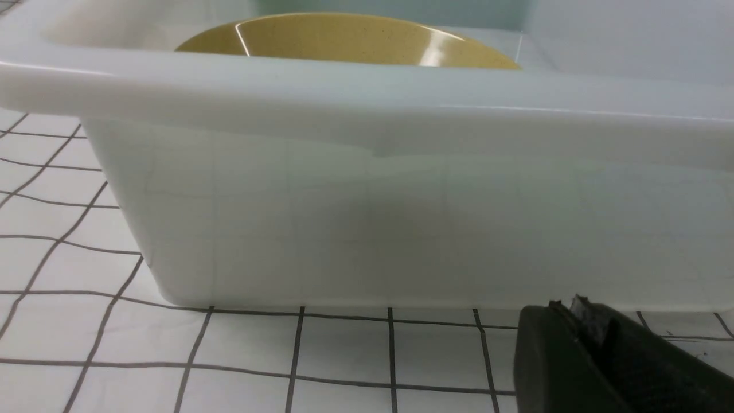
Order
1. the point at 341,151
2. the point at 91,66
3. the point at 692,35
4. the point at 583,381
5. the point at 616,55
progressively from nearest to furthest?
the point at 583,381
the point at 91,66
the point at 341,151
the point at 692,35
the point at 616,55

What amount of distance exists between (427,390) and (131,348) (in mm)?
146

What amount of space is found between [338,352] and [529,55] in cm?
47.0

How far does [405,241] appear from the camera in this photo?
0.240m

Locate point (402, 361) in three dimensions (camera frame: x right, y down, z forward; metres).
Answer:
(0.017, 0.075, 0.260)

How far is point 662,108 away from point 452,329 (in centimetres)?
15.3

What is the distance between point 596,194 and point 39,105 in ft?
0.694

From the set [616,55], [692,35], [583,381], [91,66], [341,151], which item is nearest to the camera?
[583,381]

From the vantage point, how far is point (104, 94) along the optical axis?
0.546 feet

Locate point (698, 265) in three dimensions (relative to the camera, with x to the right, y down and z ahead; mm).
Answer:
(166, 27, 262)

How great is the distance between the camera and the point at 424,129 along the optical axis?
0.171 metres

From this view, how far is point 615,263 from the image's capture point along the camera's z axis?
258 millimetres

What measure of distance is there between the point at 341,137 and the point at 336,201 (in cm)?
4.9

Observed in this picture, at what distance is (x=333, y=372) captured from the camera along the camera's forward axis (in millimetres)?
252

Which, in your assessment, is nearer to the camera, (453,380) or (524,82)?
(524,82)

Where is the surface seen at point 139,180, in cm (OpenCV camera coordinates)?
(-9.3, -1.3, 21.0)

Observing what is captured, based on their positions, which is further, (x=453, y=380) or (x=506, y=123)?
(x=453, y=380)

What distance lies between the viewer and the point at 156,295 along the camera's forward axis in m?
0.284

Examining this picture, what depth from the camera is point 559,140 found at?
0.573 feet

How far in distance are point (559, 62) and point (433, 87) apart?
0.449 m

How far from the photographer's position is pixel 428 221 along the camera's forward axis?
23.0 cm

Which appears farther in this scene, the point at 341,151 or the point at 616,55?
the point at 616,55

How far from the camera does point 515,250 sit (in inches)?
9.75
